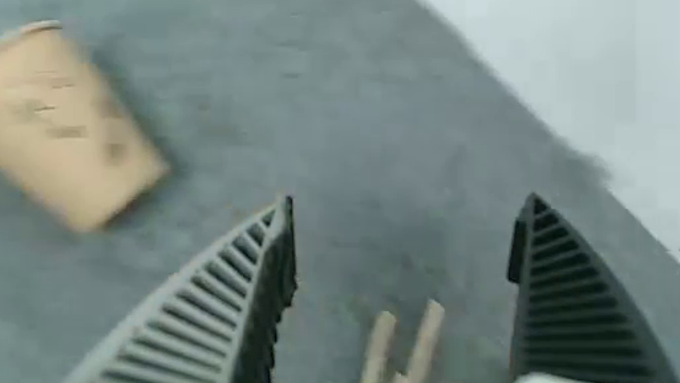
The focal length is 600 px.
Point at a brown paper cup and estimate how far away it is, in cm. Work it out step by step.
Position in the image: (56, 144)
Endpoints: (2, 172), (106, 79)
Apparent span = √((106 - 2)² + (172 - 79)²) = 140 px
Physical span ≈ 6.6 cm
Depth = focal length · physical span / apparent span = 600 · 6.6 / 140 = 28.3 cm
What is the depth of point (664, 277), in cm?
48.3
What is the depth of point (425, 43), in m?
0.47
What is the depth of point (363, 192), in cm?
39.7
